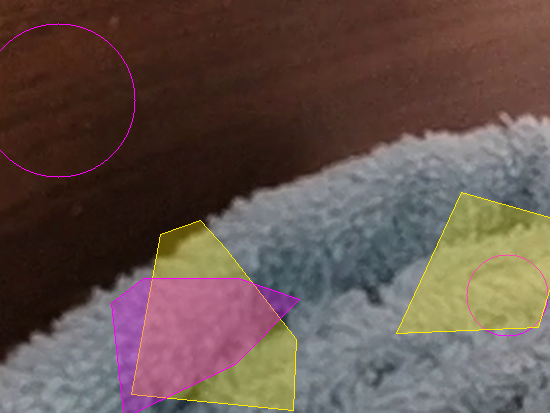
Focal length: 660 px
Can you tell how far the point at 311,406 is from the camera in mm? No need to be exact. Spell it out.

sixty-three millimetres

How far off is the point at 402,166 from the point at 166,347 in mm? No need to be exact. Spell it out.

thirty-four millimetres

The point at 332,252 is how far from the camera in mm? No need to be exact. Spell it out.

seventy-five millimetres

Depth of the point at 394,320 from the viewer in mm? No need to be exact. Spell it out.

sixty-eight millimetres

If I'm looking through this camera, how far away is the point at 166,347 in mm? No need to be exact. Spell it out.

sixty-seven millimetres

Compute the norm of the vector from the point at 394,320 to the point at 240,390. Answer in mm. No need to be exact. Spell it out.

eighteen millimetres

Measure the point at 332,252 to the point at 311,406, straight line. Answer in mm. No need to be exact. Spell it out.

nineteen millimetres

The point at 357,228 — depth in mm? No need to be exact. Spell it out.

seventy-five millimetres

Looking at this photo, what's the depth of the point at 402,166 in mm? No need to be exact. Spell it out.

seventy-seven millimetres

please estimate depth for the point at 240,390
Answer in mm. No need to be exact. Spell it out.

sixty-eight millimetres

